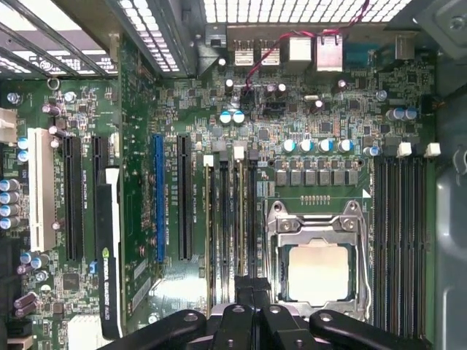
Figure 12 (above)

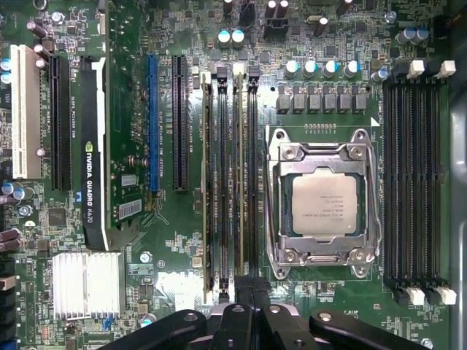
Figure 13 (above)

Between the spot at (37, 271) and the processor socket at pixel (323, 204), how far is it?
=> I get 20.1 centimeters.
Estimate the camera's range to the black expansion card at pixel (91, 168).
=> Its depth is about 12.9 centimeters.
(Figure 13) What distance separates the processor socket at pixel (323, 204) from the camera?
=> That's 19.2 centimeters.
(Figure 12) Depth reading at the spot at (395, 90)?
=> It's 21.3 centimeters away.
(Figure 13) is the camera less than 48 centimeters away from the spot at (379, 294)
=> yes
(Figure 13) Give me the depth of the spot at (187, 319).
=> It's roughly 10.3 centimeters from the lens.
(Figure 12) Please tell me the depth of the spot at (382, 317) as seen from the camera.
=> 21.3 centimeters, roughly.
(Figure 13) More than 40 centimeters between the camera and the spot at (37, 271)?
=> no
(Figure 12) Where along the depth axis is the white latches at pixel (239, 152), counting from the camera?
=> About 19.4 centimeters.
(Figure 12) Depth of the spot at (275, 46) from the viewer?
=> Close to 19.5 centimeters.
